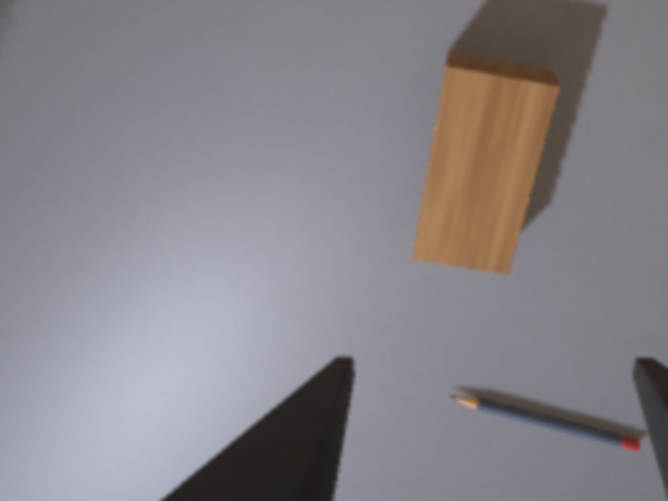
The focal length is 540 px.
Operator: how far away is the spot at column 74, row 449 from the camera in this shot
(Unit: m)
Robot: 0.438
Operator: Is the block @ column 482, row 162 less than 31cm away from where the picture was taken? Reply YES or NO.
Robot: YES
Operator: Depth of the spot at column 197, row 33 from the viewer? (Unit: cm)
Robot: 25.2
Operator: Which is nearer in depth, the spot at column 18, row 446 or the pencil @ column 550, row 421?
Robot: pencil @ column 550, row 421
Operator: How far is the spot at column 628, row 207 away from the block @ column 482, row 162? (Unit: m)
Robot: 0.088
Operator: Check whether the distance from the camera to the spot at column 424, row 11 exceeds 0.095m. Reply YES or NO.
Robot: YES
